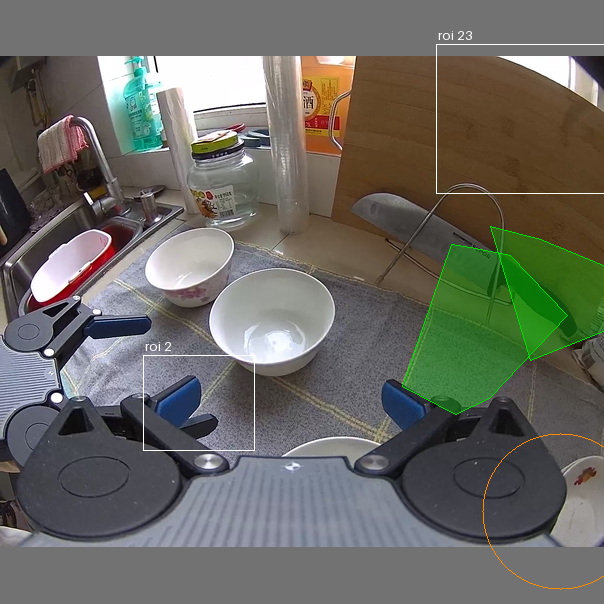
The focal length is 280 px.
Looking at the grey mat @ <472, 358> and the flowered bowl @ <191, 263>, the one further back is the flowered bowl.
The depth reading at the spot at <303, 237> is 40 cm.
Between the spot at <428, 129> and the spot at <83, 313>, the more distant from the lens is the spot at <428, 129>.
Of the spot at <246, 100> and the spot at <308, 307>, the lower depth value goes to the spot at <308, 307>.
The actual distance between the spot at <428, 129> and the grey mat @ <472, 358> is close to 24 cm.
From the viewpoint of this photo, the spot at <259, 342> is 28 cm away.
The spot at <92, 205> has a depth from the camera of 49 cm.
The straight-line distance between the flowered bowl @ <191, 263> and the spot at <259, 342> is 16 cm.
